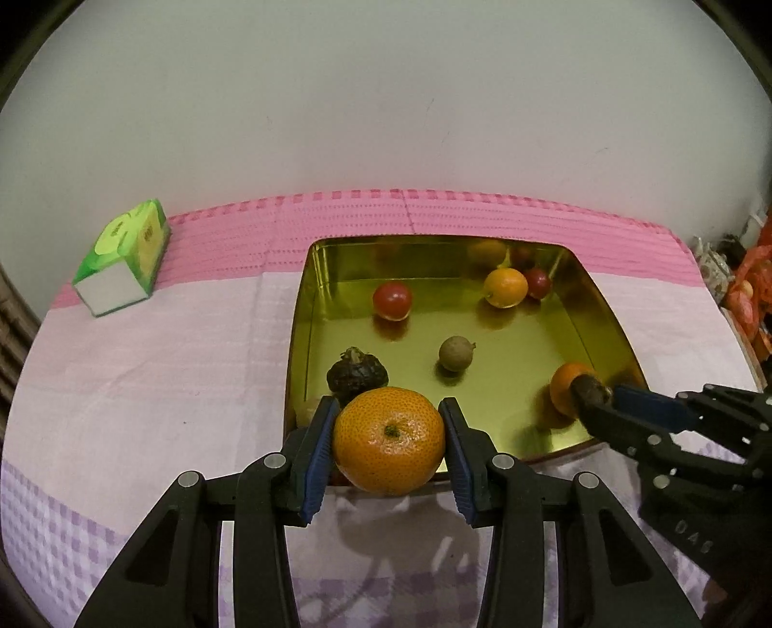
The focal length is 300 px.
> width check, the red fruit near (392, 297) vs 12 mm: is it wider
Yep.
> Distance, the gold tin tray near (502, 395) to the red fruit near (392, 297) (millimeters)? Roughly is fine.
Approx. 108 mm.
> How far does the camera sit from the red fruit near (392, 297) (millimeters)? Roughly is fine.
Approx. 219 mm.
